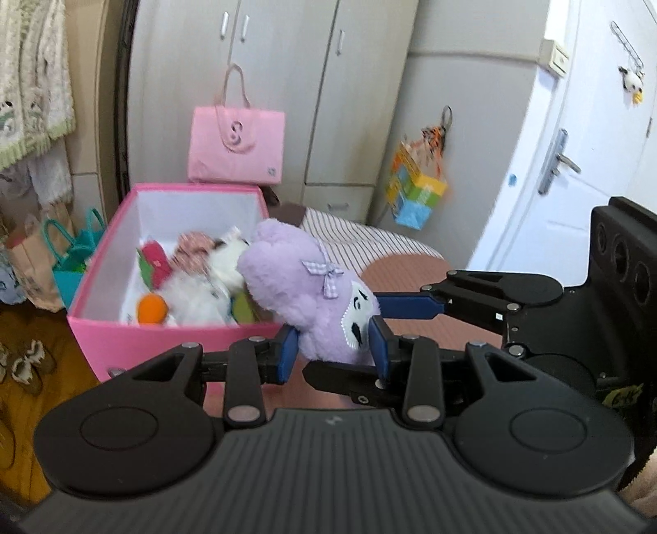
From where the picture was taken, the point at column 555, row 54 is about 48.7 cm away.
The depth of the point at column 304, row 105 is 104.5 cm.
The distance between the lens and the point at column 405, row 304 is 20.3 cm.
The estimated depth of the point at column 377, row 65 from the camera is 104.9 cm.
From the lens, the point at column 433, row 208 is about 100.9 cm away.
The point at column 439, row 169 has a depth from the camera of 94.8 cm.
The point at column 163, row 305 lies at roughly 30.8 cm from the camera.
